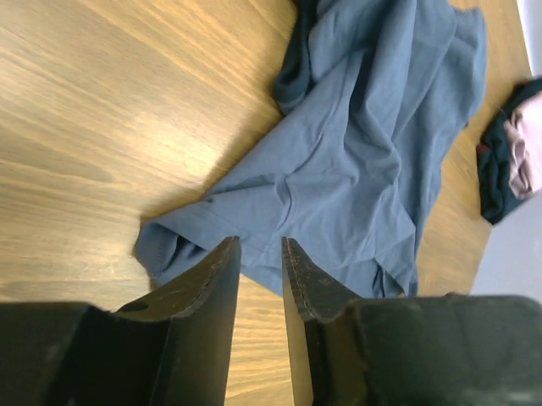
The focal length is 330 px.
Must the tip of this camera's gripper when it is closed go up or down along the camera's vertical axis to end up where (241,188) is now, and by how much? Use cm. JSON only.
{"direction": "up", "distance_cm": 3.1}

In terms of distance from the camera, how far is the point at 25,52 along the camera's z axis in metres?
0.156

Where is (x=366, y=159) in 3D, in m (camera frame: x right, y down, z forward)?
(0.085, -0.044, 0.303)

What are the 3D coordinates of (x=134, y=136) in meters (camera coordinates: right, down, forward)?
(-0.083, -0.043, 0.197)

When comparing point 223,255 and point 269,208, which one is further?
point 269,208

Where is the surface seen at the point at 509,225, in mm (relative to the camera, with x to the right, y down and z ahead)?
(561, 42, 779)

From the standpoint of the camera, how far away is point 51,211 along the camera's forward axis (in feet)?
0.579

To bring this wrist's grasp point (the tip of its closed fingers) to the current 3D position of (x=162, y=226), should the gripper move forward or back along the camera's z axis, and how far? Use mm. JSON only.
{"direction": "forward", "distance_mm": 61}

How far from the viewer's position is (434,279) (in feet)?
1.918

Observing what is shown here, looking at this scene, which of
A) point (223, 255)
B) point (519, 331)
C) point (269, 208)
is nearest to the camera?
point (519, 331)

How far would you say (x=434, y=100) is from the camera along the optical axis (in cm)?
32.2

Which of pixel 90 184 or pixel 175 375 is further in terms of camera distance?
pixel 90 184

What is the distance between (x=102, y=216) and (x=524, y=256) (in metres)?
0.876

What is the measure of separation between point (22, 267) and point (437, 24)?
0.353 metres

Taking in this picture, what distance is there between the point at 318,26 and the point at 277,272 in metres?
0.202

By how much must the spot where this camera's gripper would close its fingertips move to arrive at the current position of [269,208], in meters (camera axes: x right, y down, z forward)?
(0.003, -0.016, 0.106)

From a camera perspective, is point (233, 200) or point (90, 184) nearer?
point (90, 184)

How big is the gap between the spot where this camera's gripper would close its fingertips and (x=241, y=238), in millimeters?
98

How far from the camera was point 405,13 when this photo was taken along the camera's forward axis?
0.801ft

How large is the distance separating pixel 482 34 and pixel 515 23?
0.384 metres

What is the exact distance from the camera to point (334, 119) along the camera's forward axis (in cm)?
26.0

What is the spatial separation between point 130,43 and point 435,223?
506 mm

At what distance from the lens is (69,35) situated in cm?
16.5

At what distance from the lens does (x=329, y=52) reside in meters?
0.247

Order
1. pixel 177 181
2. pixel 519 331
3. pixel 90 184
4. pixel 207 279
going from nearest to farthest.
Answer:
1. pixel 519 331
2. pixel 207 279
3. pixel 90 184
4. pixel 177 181

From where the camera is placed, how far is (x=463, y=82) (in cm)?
31.5

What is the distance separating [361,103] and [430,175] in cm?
16.2
